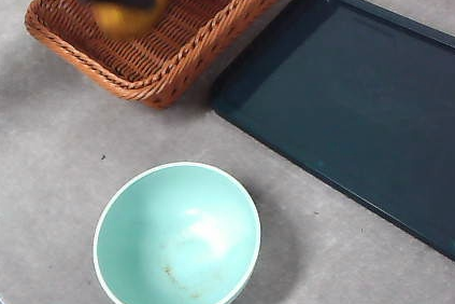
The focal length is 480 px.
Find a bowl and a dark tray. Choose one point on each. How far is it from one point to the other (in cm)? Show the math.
Bowl: pixel (178, 233), depth ~ 39.4 cm
Dark tray: pixel (377, 100), depth ~ 39.6 cm
Gap across the image ~ 19.4 cm
Depth gap = 39.6 - 39.4 = 0.2 cm
Total distance = sqrt(gap across the image**2 + depth gap**2) = sqrt(19.4**2 + 0.2**2) = 19.4 cm
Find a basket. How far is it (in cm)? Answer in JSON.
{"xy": [137, 65], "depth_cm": 48.3}
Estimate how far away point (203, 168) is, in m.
0.356
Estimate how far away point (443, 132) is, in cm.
36.9
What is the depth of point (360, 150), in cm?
38.1
